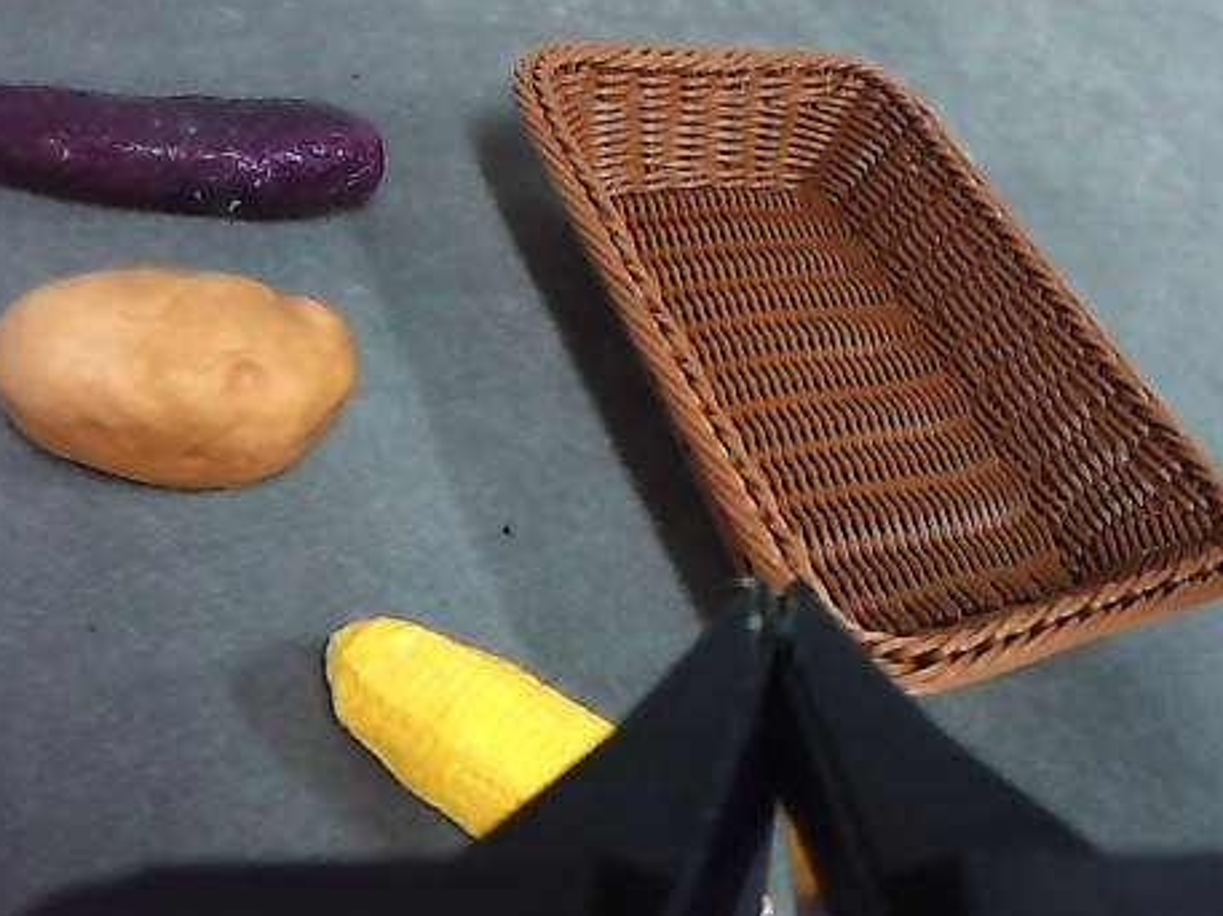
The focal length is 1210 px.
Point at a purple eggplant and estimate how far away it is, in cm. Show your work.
Location: (252, 159)
Edge pixels: (134, 204), (142, 97)
Span in the image = sqrt((142 - 134)^2 + (204 - 97)^2) = 107 px
Real span: about 3.7 cm
Depth = focal length * real span / span in the image = 1210 * 3.7 / 107 = 41.8 cm
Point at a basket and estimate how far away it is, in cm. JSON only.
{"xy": [924, 440], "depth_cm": 48.7}
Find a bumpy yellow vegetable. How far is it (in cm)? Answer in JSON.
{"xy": [461, 721], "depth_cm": 30.7}
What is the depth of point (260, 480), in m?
0.373
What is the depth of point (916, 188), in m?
0.551
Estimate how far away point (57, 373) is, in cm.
31.8
